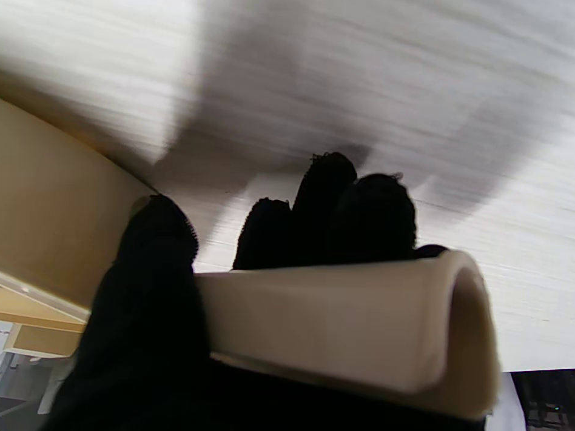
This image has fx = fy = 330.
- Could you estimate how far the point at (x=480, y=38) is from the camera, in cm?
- 6.6cm
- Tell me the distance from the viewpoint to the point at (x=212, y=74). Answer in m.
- 0.086m
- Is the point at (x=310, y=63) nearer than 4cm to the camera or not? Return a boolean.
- False
